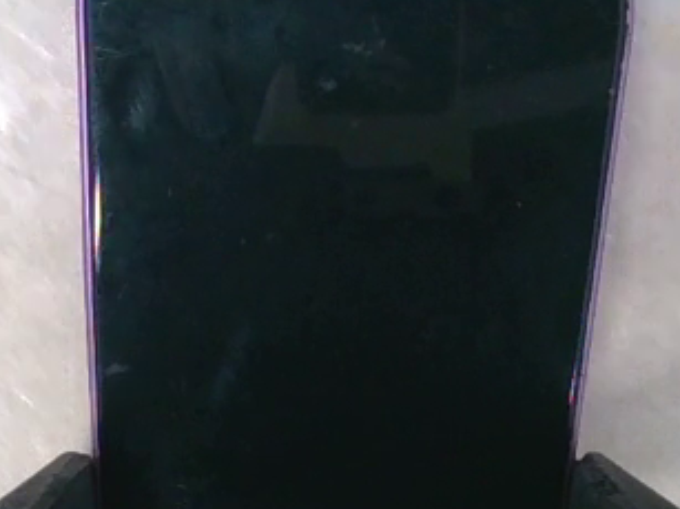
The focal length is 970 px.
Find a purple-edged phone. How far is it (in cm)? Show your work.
Position in the image: (355, 229)
Endpoints: (88, 357), (581, 381)
Apparent size = sqrt((581 - 88)**2 + (381 - 357)**2) = 494 px
True size ~ 7.2 cm
Depth = focal length * true size / apparent size = 970 * 7.2 / 494 = 14.1 cm
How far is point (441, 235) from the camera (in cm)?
13.5
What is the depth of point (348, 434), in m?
0.143
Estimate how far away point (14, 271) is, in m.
0.140
